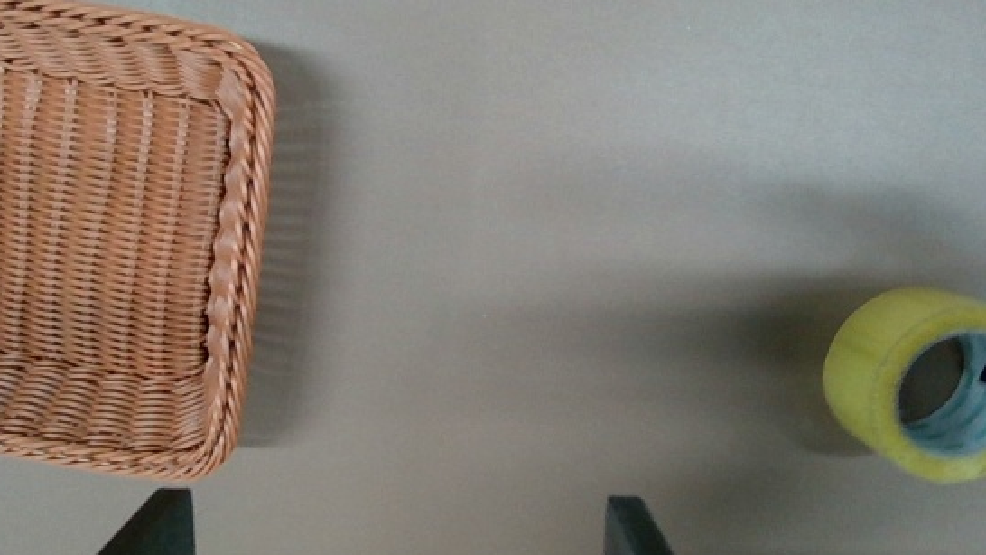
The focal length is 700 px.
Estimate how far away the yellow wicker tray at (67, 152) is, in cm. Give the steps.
Real span ≈ 24.4 cm
Edge pixels: (20, 454), (74, 2)
Span in pixels = √((74 − 20)² + (454 − 2)²) = 455 px
Depth = focal length × real span ÷ span in pixels = 700 × 24.4 ÷ 455 = 37.5 cm
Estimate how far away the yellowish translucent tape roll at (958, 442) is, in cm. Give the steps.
Real span ≈ 11.1 cm
Edge pixels: (920, 290), (920, 476)
Span in pixels = 476 − 290 = 186 px
Depth = focal length × real span ÷ span in pixels = 700 × 11.1 ÷ 186 = 41.8 cm
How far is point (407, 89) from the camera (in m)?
0.412
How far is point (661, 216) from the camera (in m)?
0.431
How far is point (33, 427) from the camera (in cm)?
39.5
